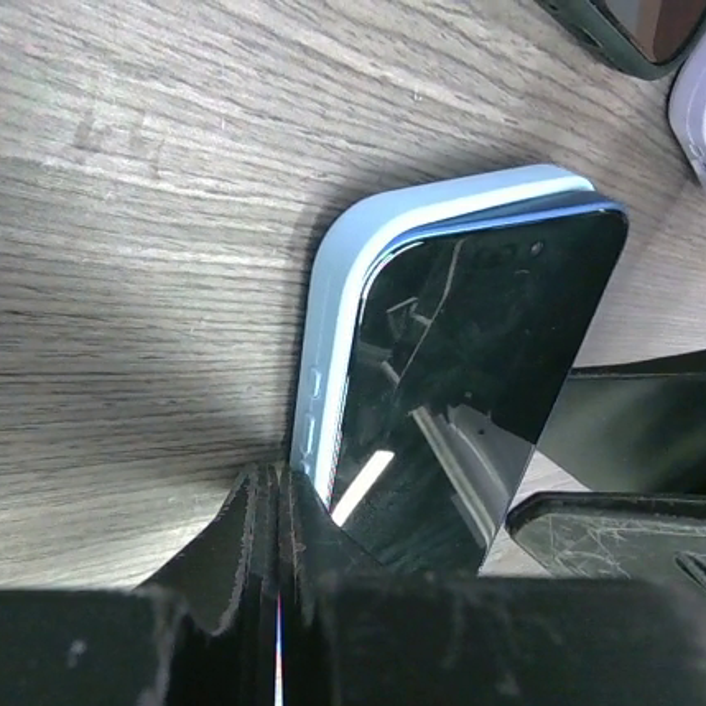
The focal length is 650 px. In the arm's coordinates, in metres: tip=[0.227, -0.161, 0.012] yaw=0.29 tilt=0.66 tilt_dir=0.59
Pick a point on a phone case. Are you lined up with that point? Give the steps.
Phone case: at (608, 33)
Where the gripper would land, going straight down: (265, 467)
Gap right in the image: about 0.071 m
Gap up in the image: about 0.086 m
Image right, in the arm's axes = (cos(yaw), sin(yaw)) = (cos(0.29), sin(0.29)) = (0.958, 0.286)
Image up, in the arm's axes = (-sin(yaw), cos(yaw)) = (-0.286, 0.958)
Move = gap right * image right + gap up * image up = 0.071 * (0.958, 0.286) + 0.086 * (-0.286, 0.958) = (0.043, 0.103) m
Target = tip + move = (0.227, -0.161) + (0.043, 0.103) = (0.270, -0.058) m
Length of the move = sqrt(0.043^2 + 0.103^2) = 0.112 m
Lined up (within 0.02 m)? 0.112 >= 0.02, so no
